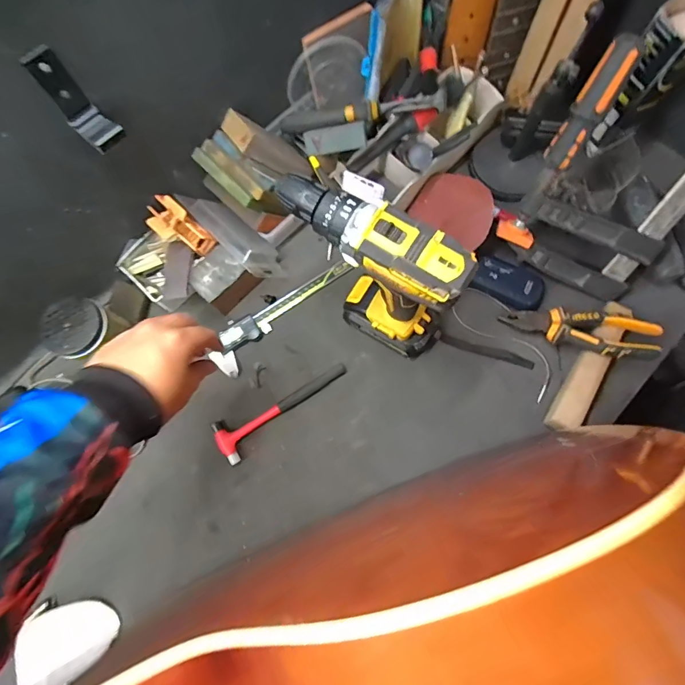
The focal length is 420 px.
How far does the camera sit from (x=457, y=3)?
0.542 meters

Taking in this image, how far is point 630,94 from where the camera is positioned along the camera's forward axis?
503mm

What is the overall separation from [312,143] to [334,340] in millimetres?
237

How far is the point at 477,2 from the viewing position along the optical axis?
0.533 meters

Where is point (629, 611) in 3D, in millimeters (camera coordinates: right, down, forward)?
(132, 124, 193)

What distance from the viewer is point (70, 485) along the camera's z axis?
0.250 m

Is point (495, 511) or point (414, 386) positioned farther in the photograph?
point (414, 386)

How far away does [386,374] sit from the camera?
0.536 metres

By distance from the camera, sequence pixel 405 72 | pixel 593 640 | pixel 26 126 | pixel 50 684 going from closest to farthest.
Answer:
pixel 593 640
pixel 26 126
pixel 50 684
pixel 405 72

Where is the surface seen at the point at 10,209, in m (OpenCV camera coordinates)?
(-0.309, -0.123, 0.391)

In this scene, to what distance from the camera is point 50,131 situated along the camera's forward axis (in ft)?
1.208

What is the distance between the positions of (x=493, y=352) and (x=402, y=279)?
0.783 feet

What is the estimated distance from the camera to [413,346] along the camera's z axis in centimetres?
52.0

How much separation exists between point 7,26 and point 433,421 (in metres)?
0.532

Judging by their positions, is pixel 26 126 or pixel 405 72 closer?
pixel 26 126

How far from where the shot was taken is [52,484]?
0.241 m

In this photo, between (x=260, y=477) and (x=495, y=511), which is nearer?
(x=495, y=511)

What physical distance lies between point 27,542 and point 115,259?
37.2 cm

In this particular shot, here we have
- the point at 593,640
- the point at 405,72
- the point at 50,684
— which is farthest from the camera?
the point at 405,72

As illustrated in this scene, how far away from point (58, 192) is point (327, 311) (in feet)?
1.021

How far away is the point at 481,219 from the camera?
1.662ft

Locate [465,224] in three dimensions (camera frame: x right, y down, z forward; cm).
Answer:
(15.1, -14.4, 51.4)

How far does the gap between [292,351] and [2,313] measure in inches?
12.82
